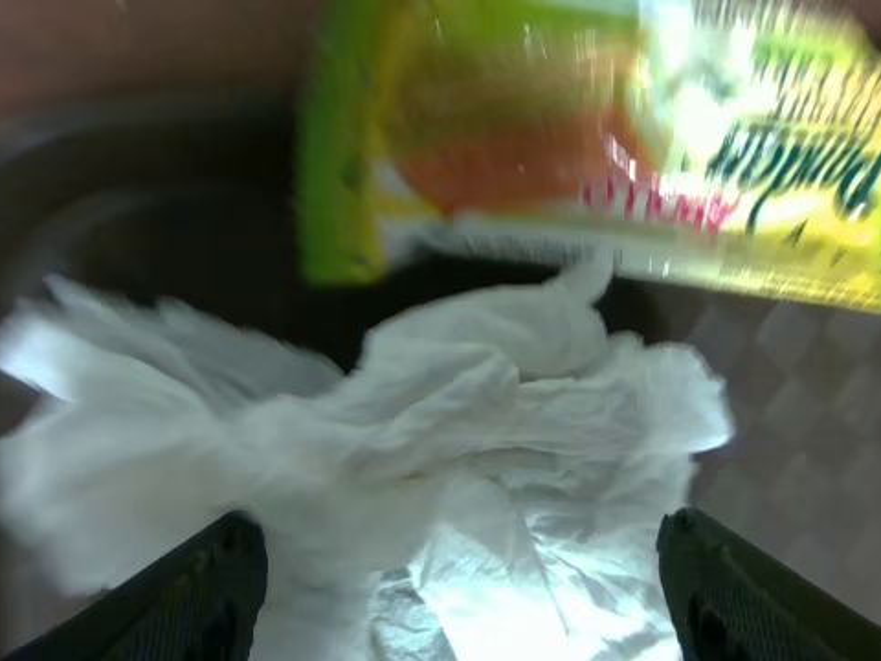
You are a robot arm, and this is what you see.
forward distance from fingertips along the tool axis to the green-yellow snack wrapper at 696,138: 44 millimeters
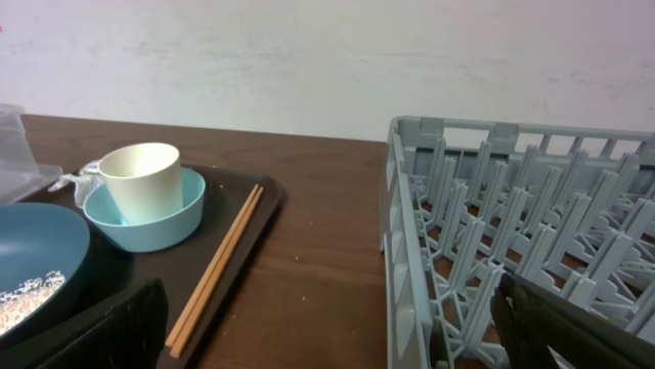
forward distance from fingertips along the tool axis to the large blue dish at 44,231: 202 millimeters
